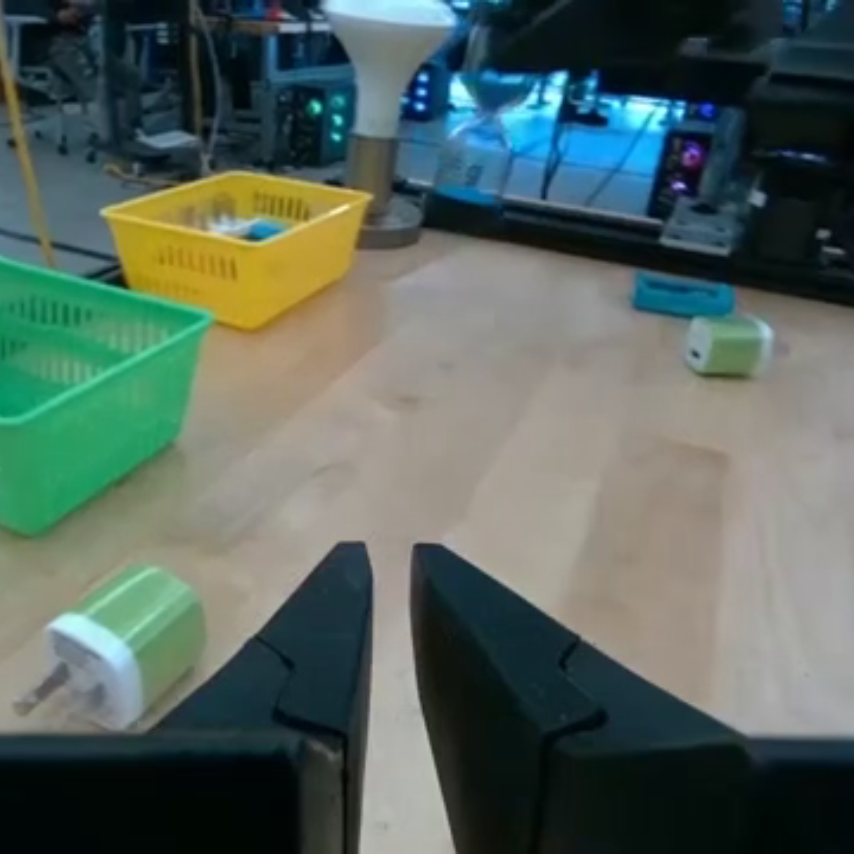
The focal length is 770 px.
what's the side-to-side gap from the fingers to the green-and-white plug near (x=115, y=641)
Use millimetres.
left 61 millimetres
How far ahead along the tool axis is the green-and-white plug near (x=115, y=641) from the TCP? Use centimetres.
about 6.7 centimetres
